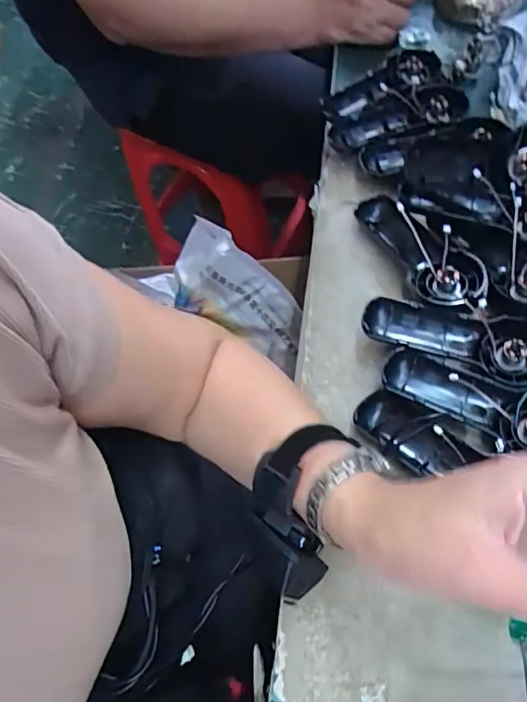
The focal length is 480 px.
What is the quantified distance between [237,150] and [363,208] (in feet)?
1.867

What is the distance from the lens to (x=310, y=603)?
0.305 metres

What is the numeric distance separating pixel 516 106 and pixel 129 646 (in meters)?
0.628

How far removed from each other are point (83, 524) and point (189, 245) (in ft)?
2.221

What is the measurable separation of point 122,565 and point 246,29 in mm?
661

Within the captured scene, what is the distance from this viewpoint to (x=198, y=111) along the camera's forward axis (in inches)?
36.03

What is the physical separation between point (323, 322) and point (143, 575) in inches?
9.60

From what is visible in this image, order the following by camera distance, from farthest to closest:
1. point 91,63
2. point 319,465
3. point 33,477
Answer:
point 91,63 > point 319,465 > point 33,477

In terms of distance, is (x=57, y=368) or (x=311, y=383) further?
(x=311, y=383)

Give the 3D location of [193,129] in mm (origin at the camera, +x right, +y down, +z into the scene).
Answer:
(-98, -360, 947)

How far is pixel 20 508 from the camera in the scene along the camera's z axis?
0.210 meters

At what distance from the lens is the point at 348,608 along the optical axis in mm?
300

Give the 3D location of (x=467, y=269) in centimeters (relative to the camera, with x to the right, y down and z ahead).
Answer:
(17.7, -6.5, 40.0)

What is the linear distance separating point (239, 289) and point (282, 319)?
8.5 centimetres

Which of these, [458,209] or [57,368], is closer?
[57,368]

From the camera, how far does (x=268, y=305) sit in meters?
0.862

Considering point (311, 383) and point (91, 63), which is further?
point (91, 63)

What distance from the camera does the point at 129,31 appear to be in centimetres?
72.4

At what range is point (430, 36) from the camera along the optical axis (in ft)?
2.085

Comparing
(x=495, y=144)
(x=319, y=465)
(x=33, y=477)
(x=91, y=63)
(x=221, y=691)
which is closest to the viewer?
(x=33, y=477)

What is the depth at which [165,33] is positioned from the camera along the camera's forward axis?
716 millimetres

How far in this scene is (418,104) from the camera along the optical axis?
523 millimetres

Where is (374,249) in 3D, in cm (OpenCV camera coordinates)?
(10.8, -8.7, 45.2)
